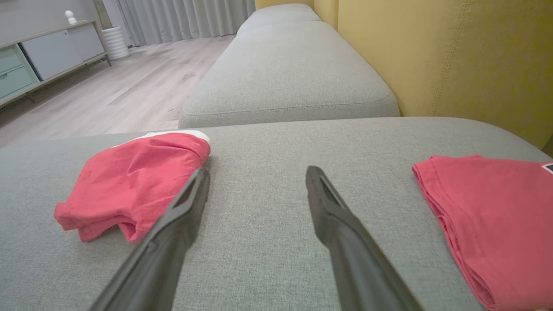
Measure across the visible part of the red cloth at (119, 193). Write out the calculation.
Physical size ≈ 14.7 cm
Opposite edges: (81, 239), (170, 132)
Apparent size = √((170 − 81)² + (239 − 132)²) = 139 px
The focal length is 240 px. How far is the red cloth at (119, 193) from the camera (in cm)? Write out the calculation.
Depth = focal length × physical size ÷ apparent size = 240 × 14.7 ÷ 139 = 25.4 cm
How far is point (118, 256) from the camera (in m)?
0.232
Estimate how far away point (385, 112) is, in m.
0.553
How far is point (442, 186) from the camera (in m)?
0.236
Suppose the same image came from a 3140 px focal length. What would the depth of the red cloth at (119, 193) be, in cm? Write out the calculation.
Depth = focal length × physical size ÷ apparent size = 3140 × 14.7 ÷ 139 = 332.1 cm
